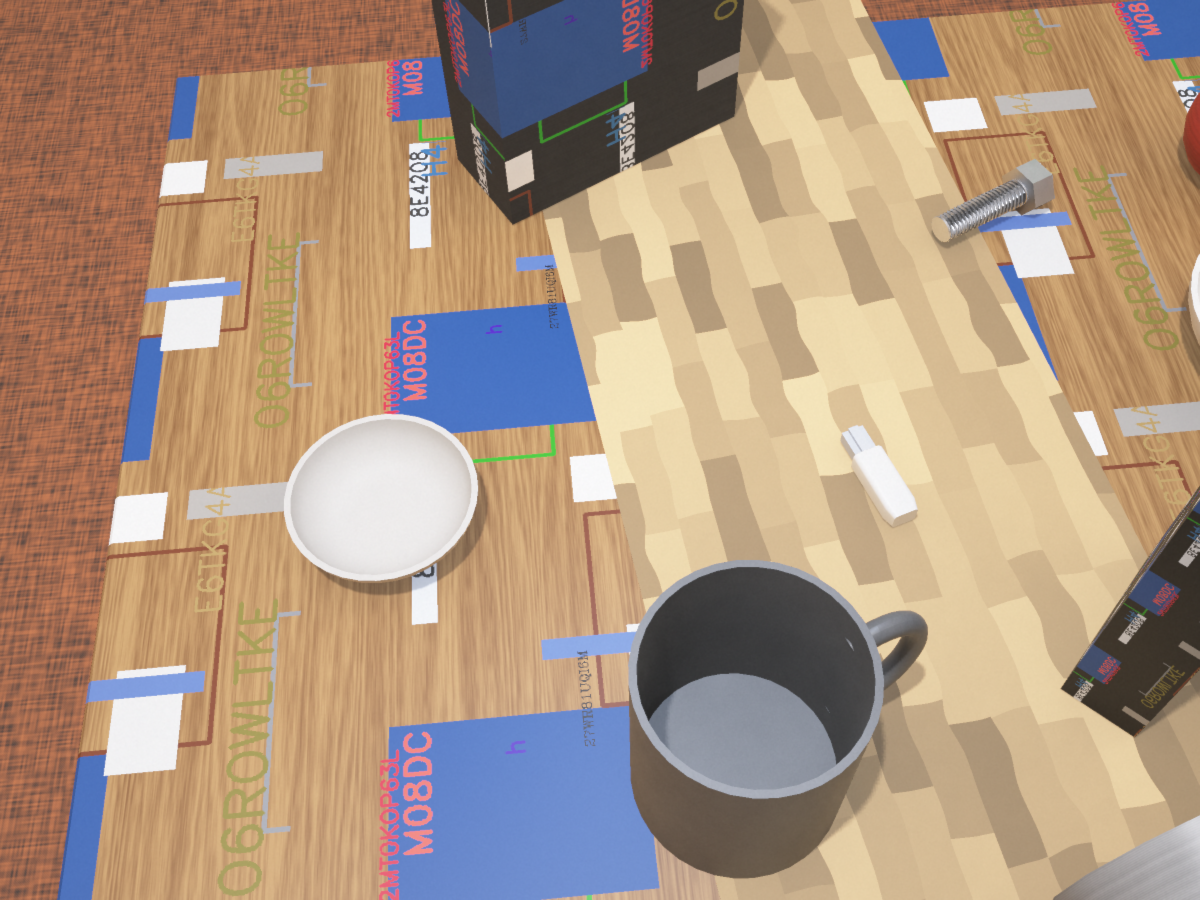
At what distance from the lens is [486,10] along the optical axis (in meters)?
0.59

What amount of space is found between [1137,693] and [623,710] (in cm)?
21.6

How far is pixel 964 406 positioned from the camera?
0.64 meters

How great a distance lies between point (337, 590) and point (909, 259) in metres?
0.36

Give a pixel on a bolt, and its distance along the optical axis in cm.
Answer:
(998, 201), 68.9 cm

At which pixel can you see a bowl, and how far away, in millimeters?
(381,498), 611 millimeters

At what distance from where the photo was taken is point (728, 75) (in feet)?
2.38

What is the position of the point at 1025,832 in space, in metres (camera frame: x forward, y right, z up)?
(0.519, 0.178, -0.160)

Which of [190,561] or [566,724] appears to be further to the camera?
[190,561]

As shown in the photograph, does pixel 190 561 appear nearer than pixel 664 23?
Yes

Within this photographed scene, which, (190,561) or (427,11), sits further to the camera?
(427,11)

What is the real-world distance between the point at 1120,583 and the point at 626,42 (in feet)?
1.21

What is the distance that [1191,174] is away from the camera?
72.1 centimetres

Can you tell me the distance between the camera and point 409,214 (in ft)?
2.36

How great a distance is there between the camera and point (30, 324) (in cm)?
146.8

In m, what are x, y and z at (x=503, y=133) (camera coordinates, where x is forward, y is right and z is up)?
(0.655, -0.051, 0.167)

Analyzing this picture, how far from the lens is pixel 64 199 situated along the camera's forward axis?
1.58m

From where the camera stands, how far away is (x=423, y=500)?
61.0cm

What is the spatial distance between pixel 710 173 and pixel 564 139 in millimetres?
97
